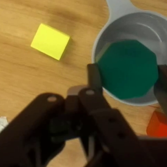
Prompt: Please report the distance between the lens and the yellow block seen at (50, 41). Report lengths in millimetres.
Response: About 261 millimetres.

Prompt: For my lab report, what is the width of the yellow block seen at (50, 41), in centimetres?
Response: Around 3.5 centimetres, I'd say.

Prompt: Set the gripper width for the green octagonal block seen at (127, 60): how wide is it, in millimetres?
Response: 37 millimetres, roughly.

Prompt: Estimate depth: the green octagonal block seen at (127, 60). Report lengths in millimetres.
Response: 158 millimetres.

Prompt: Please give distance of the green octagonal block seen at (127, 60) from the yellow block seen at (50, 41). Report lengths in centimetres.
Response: I get 12.0 centimetres.

